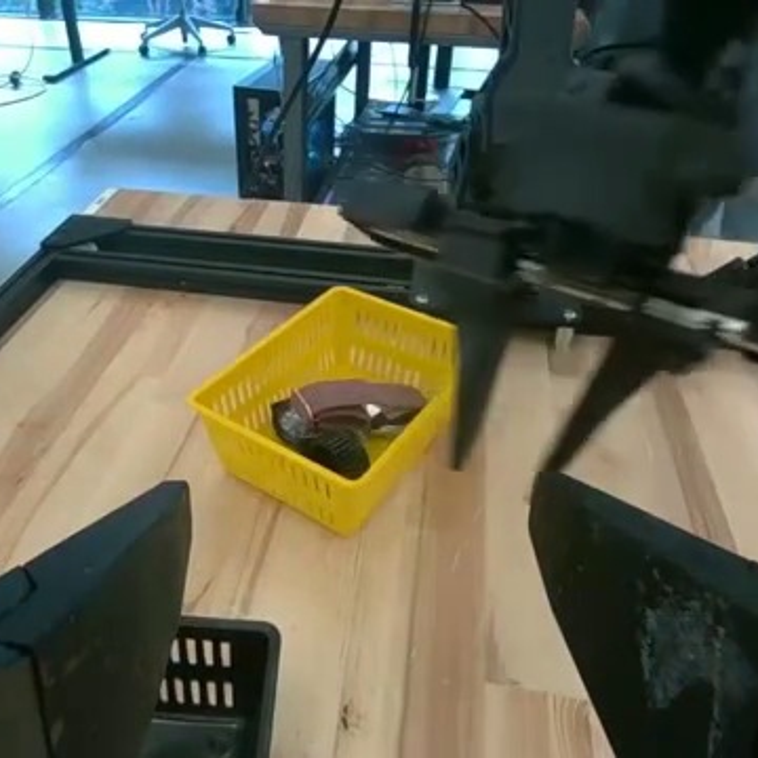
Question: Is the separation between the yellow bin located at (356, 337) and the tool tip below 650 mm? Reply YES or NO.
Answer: YES

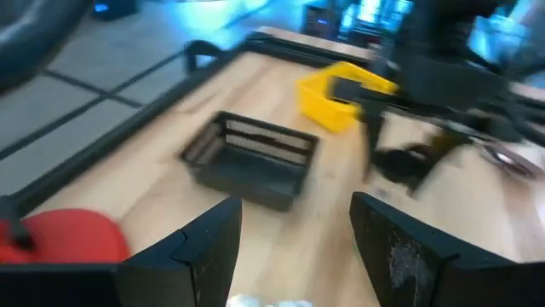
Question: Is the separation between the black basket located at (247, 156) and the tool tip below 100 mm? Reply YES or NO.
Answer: NO

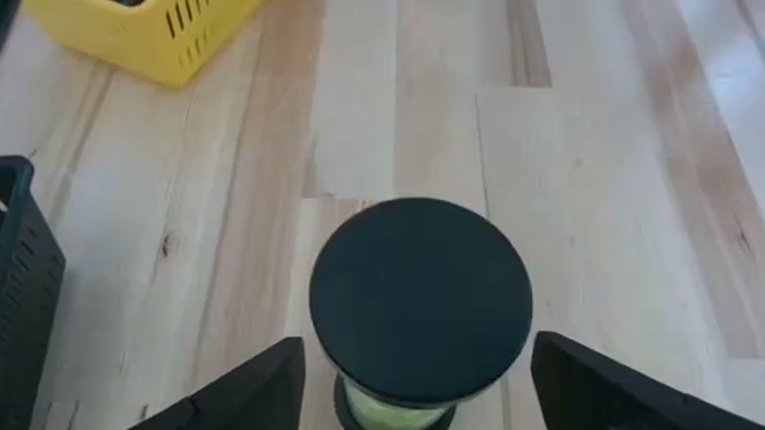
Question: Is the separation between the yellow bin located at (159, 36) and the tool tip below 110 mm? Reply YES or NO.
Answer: NO

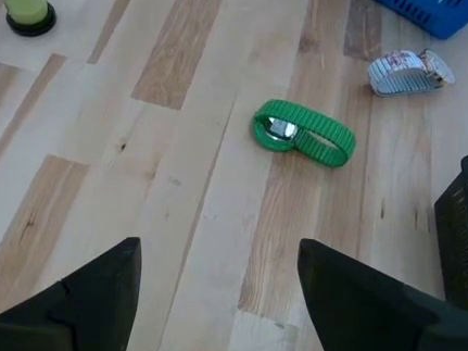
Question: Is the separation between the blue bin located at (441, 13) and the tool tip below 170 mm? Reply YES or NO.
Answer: NO

